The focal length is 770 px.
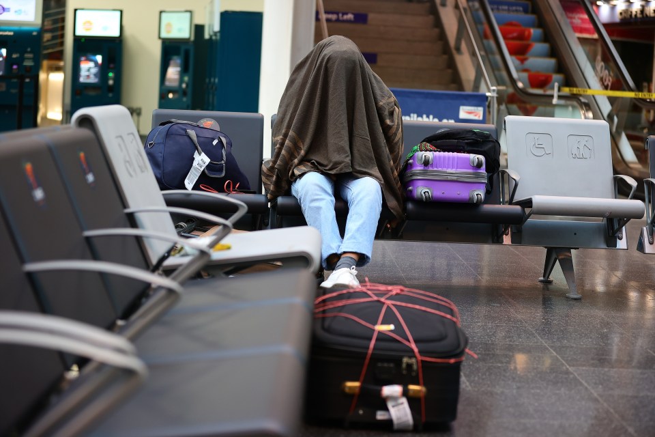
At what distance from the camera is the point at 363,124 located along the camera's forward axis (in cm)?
387

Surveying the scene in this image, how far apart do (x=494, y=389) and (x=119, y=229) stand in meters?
1.37

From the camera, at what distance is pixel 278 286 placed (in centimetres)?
214

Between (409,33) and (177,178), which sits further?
(409,33)

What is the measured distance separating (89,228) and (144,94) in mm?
7492

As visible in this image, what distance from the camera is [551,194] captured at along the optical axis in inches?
178

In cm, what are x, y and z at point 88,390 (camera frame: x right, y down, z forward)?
(-39, 28, 124)

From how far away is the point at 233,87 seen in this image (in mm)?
8352

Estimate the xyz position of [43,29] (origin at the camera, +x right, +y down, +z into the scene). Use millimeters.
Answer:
(-3372, -2239, 9094)

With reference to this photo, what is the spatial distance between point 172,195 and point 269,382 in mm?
2505

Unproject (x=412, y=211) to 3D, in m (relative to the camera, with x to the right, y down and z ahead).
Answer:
(0.44, -0.04, 3.95)

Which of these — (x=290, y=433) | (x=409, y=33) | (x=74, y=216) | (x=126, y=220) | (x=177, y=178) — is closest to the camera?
(x=290, y=433)

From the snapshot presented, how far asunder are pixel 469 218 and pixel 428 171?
378 mm

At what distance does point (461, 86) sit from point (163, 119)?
6.45 metres

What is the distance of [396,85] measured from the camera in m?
10.6

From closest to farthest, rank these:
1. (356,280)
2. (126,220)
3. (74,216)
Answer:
(74,216), (126,220), (356,280)

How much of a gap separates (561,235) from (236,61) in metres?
4.95

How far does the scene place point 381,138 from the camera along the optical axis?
12.8 ft

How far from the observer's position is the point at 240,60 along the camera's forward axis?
831 cm

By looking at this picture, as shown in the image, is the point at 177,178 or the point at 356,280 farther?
the point at 177,178

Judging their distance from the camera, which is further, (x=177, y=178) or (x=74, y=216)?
(x=177, y=178)

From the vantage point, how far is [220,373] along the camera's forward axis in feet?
4.92

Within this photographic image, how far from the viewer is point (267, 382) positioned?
4.65ft
